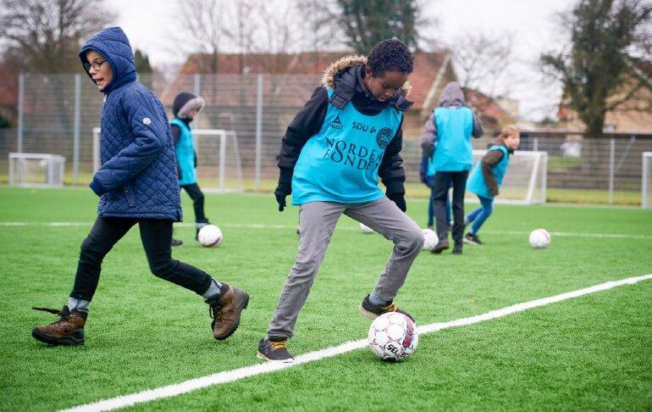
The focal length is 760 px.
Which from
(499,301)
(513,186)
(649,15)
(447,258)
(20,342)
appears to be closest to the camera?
(20,342)

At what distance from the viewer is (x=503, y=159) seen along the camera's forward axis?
11125 millimetres

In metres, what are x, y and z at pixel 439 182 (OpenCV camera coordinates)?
(1.50, -0.31, 10.02)

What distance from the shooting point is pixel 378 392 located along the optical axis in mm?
3832

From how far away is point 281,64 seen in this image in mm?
37750

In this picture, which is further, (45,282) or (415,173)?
(415,173)

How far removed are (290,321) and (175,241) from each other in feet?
20.7

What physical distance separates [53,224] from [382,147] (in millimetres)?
9805

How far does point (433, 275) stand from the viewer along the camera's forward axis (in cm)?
790

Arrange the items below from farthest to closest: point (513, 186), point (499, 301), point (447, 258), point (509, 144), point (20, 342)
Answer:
point (513, 186) → point (509, 144) → point (447, 258) → point (499, 301) → point (20, 342)

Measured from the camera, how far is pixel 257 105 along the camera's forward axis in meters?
27.5

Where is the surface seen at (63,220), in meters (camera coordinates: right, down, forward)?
(-4.85, 0.27, 13.94)

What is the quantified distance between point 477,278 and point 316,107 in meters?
3.88

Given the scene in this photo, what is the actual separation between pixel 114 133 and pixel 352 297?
2.69 metres

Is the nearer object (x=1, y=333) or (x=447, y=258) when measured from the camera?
(x=1, y=333)

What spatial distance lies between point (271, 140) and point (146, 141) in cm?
2307

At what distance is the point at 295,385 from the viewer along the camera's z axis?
3934 millimetres

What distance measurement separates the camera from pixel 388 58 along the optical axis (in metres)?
4.33

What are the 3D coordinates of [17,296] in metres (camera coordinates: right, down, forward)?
(-2.62, 0.77, 6.42)

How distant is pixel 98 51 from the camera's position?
471 cm

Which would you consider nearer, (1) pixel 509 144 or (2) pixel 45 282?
(2) pixel 45 282

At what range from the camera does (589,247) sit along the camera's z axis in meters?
10.6

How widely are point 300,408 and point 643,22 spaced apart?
3268cm
